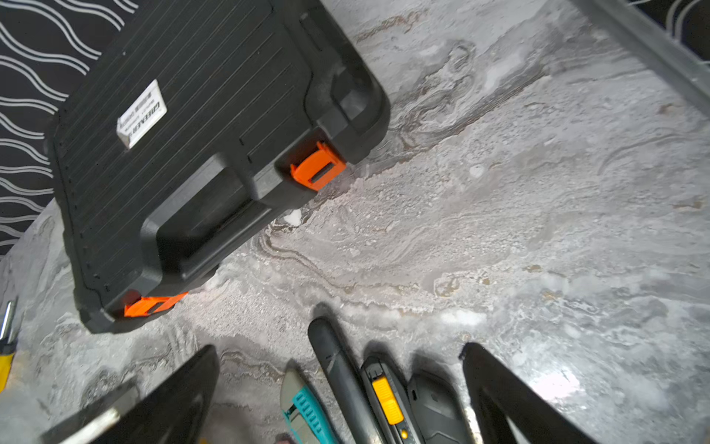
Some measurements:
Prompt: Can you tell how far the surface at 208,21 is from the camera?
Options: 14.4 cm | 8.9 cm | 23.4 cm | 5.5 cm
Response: 23.4 cm

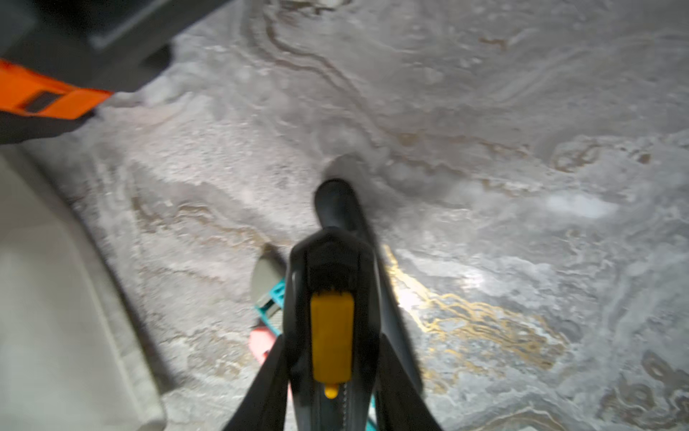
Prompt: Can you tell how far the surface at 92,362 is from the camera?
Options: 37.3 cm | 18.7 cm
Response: 18.7 cm

